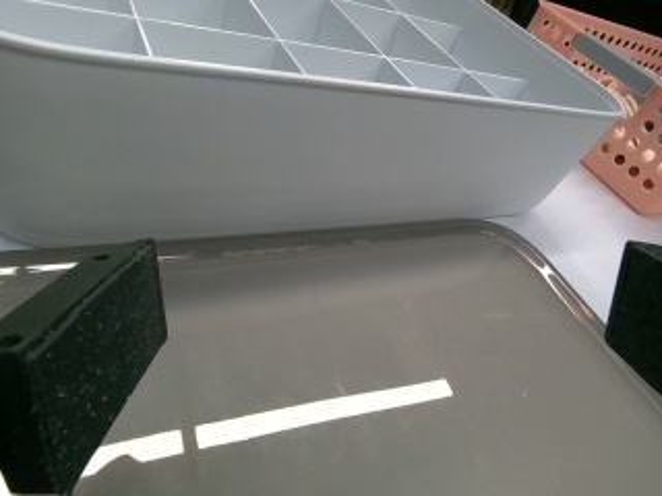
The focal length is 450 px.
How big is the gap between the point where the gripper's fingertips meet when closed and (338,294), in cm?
7.4

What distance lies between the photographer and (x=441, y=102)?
169 millimetres

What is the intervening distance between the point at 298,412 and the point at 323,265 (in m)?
0.068

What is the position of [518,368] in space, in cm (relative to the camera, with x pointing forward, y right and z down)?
(18.8, 7.9, 5.1)

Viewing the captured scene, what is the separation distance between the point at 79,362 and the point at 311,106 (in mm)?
107

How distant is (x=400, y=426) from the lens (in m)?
0.152

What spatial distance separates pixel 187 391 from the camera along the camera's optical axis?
138mm

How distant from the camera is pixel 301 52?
21.7 centimetres

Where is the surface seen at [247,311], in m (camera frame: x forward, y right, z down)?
(0.166, -0.031, 0.023)

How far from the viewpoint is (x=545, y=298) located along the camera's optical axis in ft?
0.746

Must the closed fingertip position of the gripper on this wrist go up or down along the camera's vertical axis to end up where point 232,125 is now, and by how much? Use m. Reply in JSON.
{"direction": "up", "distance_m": 0.046}

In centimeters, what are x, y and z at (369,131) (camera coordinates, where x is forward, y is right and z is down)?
(16.6, 1.4, -4.3)

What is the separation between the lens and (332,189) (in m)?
0.185

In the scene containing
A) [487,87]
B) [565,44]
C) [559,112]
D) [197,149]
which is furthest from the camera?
[565,44]

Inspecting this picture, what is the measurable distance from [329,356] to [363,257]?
0.188 ft

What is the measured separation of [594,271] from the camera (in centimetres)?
26.7

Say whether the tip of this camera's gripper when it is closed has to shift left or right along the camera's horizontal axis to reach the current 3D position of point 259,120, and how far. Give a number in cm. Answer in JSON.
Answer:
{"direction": "left", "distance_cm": 3.4}

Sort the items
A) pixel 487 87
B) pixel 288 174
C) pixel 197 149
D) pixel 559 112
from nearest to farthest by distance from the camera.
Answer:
pixel 197 149, pixel 288 174, pixel 559 112, pixel 487 87

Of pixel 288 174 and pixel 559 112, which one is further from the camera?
pixel 559 112

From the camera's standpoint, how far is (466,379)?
0.176 metres

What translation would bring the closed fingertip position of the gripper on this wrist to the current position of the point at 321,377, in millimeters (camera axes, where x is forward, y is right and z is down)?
(43, -15, 38)

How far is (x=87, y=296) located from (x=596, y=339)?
0.745 feet

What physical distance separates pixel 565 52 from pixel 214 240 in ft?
1.187

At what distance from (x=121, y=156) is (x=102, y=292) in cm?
7.7

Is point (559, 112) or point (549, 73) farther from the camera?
point (549, 73)

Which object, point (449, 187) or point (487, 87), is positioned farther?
point (487, 87)

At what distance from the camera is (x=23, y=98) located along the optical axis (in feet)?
0.382
